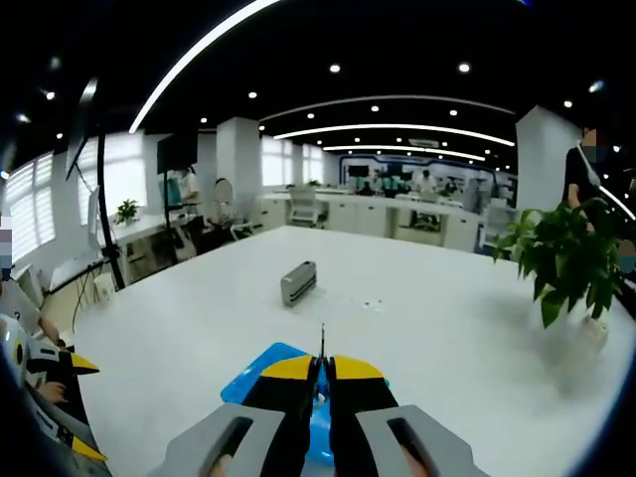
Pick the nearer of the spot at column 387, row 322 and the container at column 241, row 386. container at column 241, row 386
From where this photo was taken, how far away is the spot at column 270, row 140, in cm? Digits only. 503.0
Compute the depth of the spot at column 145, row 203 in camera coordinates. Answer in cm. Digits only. 302.3
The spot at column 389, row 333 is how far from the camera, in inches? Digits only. 14.4
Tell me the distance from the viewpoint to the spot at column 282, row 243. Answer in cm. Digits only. 89.3
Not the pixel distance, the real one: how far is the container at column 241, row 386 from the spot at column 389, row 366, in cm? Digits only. 22.1
